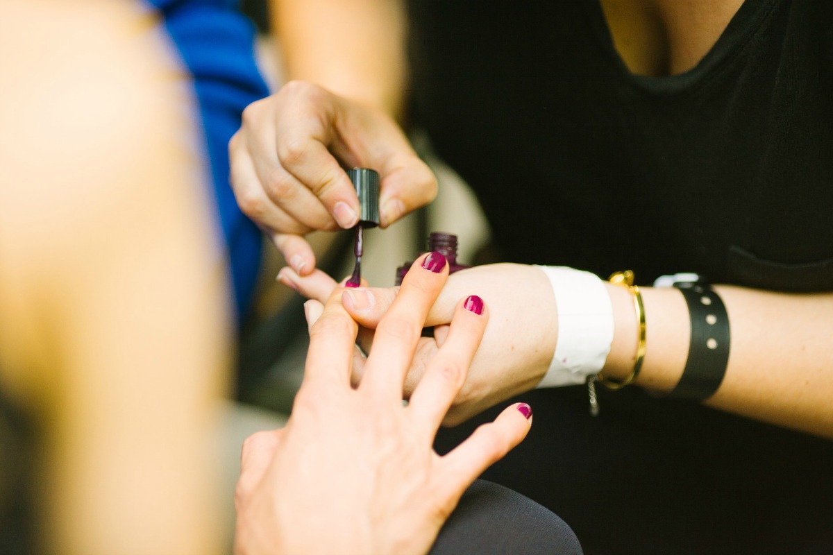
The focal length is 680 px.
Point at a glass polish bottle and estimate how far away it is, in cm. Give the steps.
Position in the image: (440, 247)
Edge pixels: (396, 275), (457, 243)
Size in the image = √((457 - 396)² + (275 - 243)²) = 69 px
True size ≈ 3.5 cm
Distance from the camera = focal length · true size / size in the image = 680 · 3.5 / 69 = 34.5 cm
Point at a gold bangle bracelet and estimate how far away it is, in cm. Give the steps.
Position in the image: (641, 318)
Edge pixels: (624, 386), (632, 272)
Size in the image = √((632 - 624)² + (386 - 272)²) = 114 px
True size ≈ 6.2 cm
Distance from the camera = focal length · true size / size in the image = 680 · 6.2 / 114 = 37.0 cm
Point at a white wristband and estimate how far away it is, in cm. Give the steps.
Position in the image: (578, 326)
Edge pixels: (576, 383), (580, 270)
Size in the image = √((580 - 576)² + (383 - 270)²) = 113 px
True size ≈ 5.6 cm
Distance from the camera = focal length · true size / size in the image = 680 · 5.6 / 113 = 33.7 cm
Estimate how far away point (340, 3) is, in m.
0.464
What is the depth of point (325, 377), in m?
0.273
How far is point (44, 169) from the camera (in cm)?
31.3
